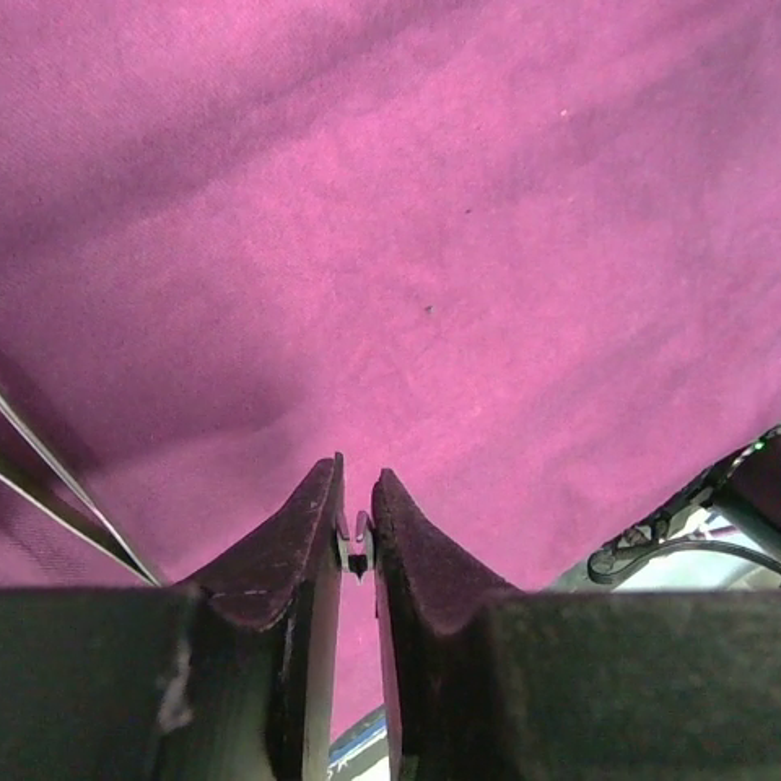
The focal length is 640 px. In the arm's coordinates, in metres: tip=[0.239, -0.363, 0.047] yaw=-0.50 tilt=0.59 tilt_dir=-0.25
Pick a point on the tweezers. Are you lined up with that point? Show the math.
Tweezers: at (95, 529)
Going straight down, the gripper lands at: (300, 407)
Error right in the image ≈ -0.057 m
Error up in the image ≈ -0.011 m
Image right, in the arm's axes = (cos(yaw), sin(yaw)) = (cos(-0.50), sin(-0.50)) = (0.878, -0.479)
Image up, in the arm's axes = (-sin(yaw), cos(yaw)) = (0.479, 0.878)
Move = error right × image right + error up × image up = -0.057 × (0.878, -0.479) + (-0.011) × (0.479, 0.878) = (-0.055, 0.018) m
New position = tip + move = (0.239, -0.363) + (-0.055, 0.018) = (0.184, -0.345) m
Length of the move = √((-0.055)² + 0.018²) = 0.058 m
Lined up (within 0.02 m)? 0.058 ≥ 0.02, so no
